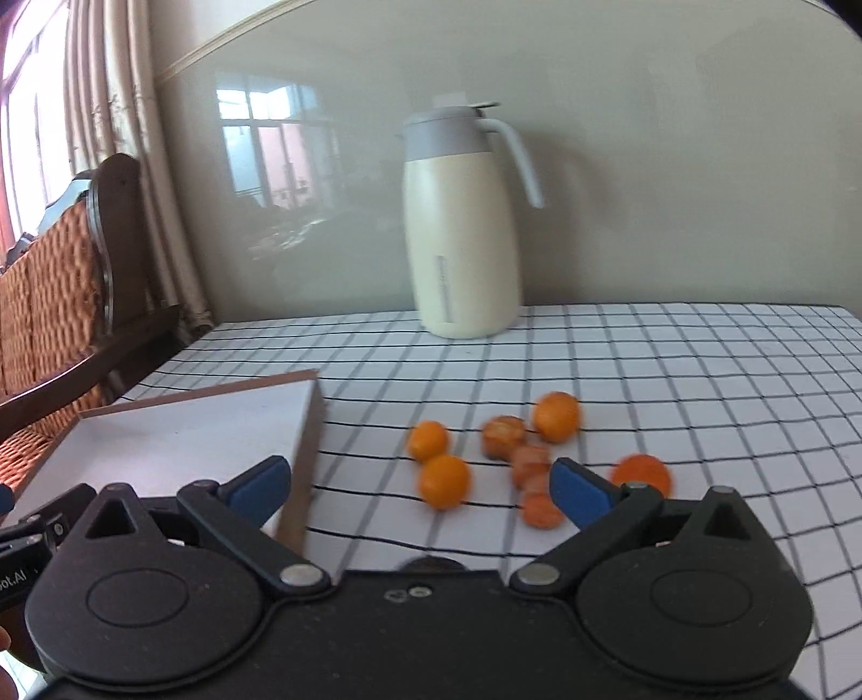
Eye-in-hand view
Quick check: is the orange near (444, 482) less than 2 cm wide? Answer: no
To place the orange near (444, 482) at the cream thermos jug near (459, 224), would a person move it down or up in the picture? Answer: up
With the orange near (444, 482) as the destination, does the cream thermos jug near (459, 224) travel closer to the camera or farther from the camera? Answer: closer
